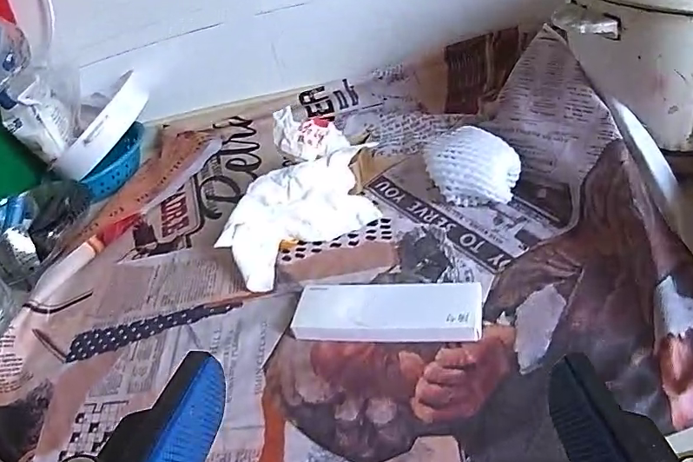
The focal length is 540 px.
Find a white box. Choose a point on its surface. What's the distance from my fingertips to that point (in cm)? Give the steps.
Where the fingertips would meet: pixel (386, 374), depth ~ 12.9 cm
White box: pixel (390, 313), depth ~ 43.3 cm
Ahead = object depth - fingertip depth = 43.3 - 12.9 = 30.4 cm
Right of the fingertips ~ 0.5 cm
Down from the fingertips ~ 3.4 cm
Straight-line distance = sqrt(ahead**2 + right**2 + down**2) = sqrt(30.4**2 + 0.5**2 + 3.4**2) = 30.6 cm
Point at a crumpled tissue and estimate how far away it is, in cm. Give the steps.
Pixel: (294, 209)
Opposite edges: (232, 255), (354, 174)
Size in the image = sqrt((354 - 232)**2 + (255 - 174)**2) = 146 px
True size ~ 15.4 cm
Distance = focal length * true size / size in the image = 540 * 15.4 / 146 = 57.0 cm
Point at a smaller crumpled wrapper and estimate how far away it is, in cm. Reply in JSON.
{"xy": [312, 135], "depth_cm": 54.0}
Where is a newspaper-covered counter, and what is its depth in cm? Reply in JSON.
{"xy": [190, 322], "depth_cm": 49.0}
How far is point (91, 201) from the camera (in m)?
0.64
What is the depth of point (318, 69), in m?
0.76
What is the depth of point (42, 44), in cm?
70.6
